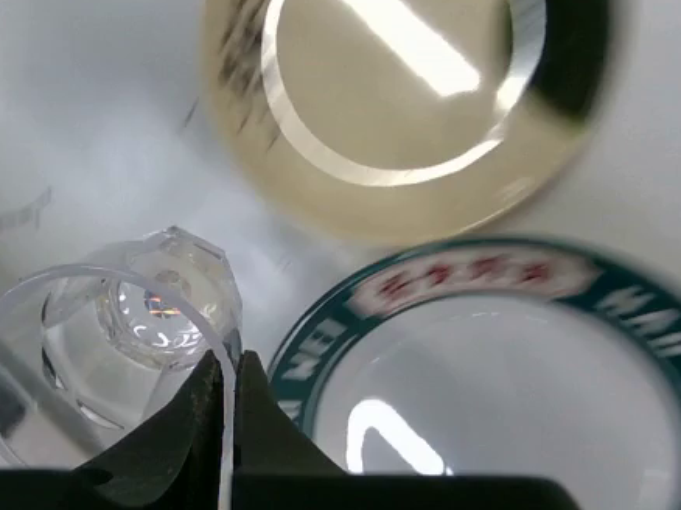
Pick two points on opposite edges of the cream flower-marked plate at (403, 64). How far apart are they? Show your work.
True size ≈ 14.7 cm
Edge pixels: (204, 80), (600, 80)
Size in the image = 600 - 204 = 396 px
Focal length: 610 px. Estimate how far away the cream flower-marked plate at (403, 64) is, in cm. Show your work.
Distance from the camera = focal length * true size / size in the image = 610 * 14.7 / 396 = 22.6 cm
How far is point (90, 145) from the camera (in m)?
0.287
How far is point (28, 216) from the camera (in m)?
0.308
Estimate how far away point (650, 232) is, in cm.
22.7
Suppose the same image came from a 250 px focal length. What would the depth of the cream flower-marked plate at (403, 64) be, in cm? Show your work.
Distance from the camera = focal length * true size / size in the image = 250 * 14.7 / 396 = 9.3 cm
